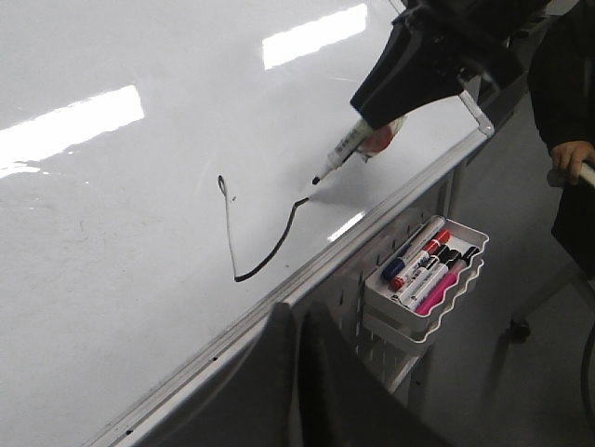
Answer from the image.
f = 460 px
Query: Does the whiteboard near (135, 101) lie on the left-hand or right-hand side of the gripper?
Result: left
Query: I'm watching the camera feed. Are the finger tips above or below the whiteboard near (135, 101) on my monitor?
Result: below
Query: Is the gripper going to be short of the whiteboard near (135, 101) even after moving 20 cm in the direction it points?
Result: yes
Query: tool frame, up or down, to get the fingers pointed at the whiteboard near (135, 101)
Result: up
